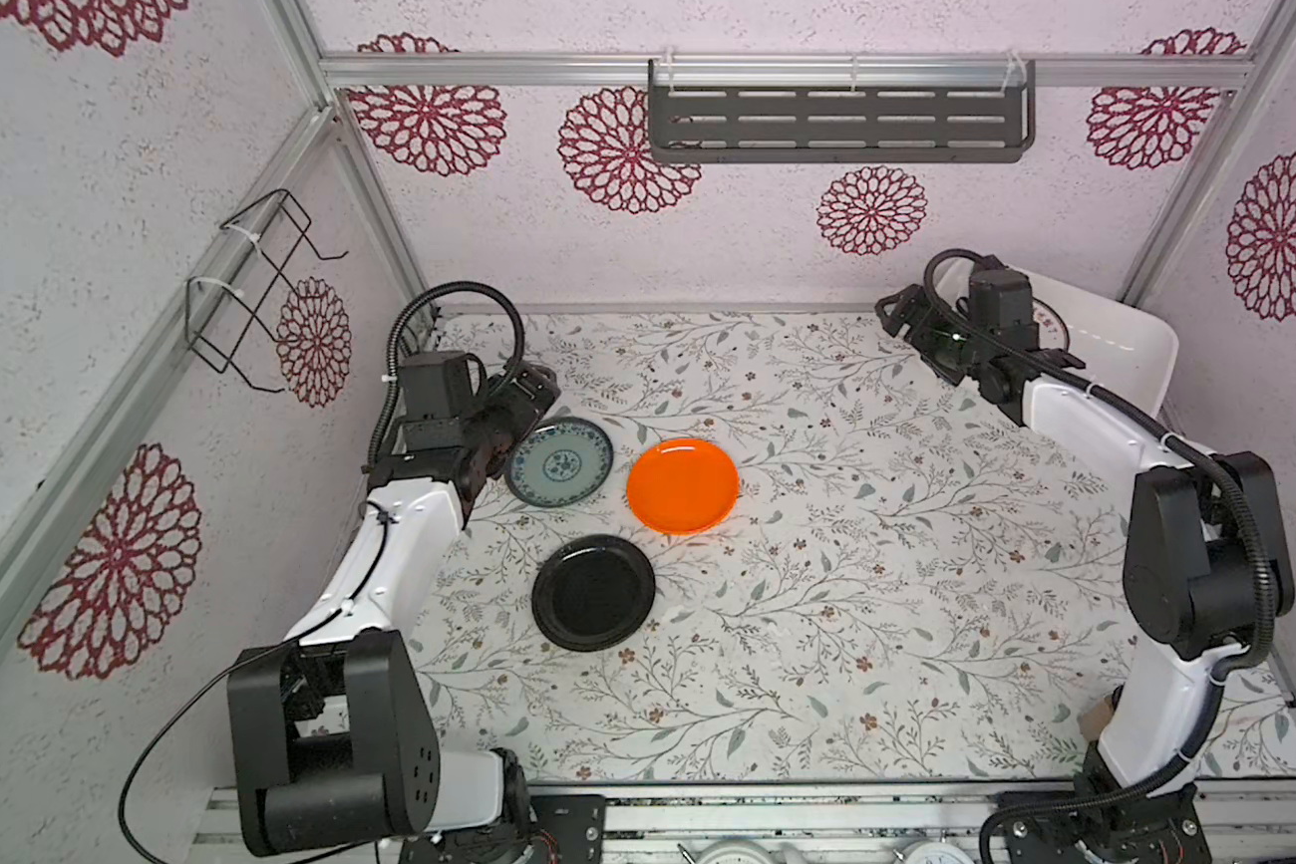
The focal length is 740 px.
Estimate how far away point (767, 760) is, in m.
0.805
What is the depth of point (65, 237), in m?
0.614
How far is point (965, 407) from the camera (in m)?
1.115
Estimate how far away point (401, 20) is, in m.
0.918
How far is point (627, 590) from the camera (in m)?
0.914
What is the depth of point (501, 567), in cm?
95.1
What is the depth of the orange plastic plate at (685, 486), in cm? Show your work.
Endpoints: (685, 437), (685, 536)
Physical span ≈ 14.1 cm
Span in the image = 536 - 437 = 99 px
Depth = focal length × physical span / span in the image = 740 × 14.1 / 99 = 105.4 cm
